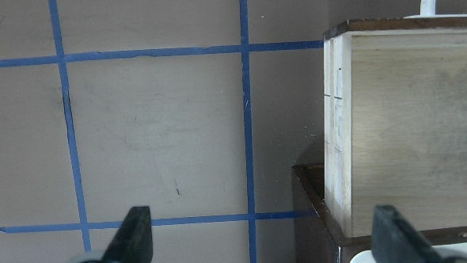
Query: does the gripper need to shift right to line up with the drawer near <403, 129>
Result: yep
